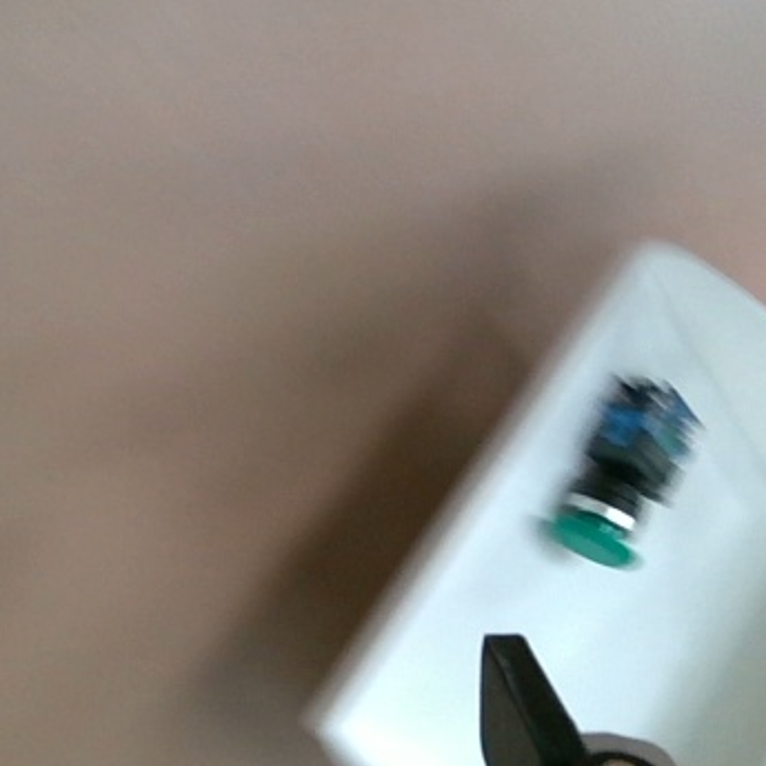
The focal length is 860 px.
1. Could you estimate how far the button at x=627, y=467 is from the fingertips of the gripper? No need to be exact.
10 inches.
